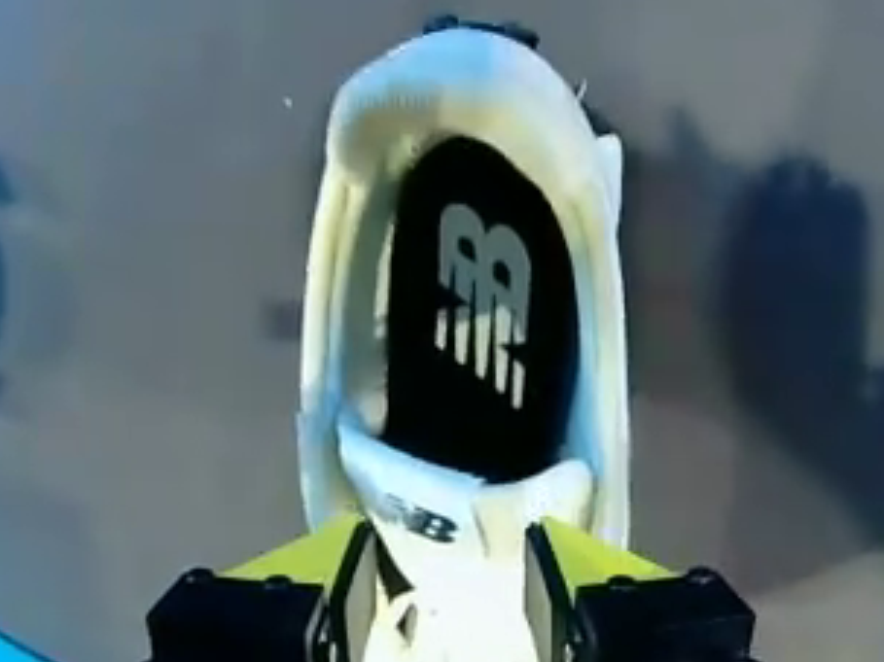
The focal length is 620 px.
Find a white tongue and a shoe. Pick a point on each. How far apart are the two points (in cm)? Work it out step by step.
White tongue: pixel (442, 517), depth ≈ 12.9 cm
Shoe: pixel (462, 418), depth ≈ 19.1 cm
Difference across the image ≈ 1.1 cm
Depth difference = 19.1 - 12.9 = 6.2 cm
Distance = √(difference across the image² + depth difference²) = √(1.1² + 6.2²) = 6.3 cm
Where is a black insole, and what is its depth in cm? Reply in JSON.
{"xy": [479, 278], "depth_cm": 17.9}
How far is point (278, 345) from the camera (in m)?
0.232
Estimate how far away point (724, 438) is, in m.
0.219
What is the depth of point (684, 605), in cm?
8.1
